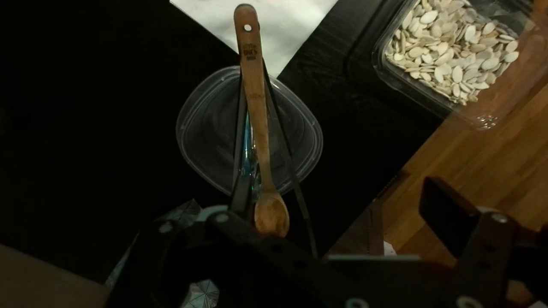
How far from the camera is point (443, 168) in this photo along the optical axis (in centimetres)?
130.3

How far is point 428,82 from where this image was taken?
1.313 feet

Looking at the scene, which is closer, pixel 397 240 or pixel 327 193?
pixel 327 193

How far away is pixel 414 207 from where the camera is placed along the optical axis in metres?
1.39

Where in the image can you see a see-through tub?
(201, 124)

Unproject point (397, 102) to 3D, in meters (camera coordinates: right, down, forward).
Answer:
(0.171, -0.076, 0.445)

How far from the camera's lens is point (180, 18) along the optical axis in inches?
16.04

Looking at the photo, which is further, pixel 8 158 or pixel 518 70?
pixel 8 158

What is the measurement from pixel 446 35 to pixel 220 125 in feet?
1.03

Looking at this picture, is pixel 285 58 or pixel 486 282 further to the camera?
pixel 285 58

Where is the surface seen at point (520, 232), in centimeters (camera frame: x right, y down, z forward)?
(8.7, 2.7, 11.1)

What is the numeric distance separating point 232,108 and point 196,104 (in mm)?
88

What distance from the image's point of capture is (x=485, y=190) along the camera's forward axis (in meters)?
1.33

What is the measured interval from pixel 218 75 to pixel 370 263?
309mm

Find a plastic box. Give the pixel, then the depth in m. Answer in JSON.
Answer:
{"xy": [403, 81], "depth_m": 0.369}

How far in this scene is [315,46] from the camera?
0.42 m

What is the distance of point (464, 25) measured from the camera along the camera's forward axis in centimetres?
37.6

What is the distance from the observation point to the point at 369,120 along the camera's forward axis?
0.46m

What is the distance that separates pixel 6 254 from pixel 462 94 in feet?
2.66
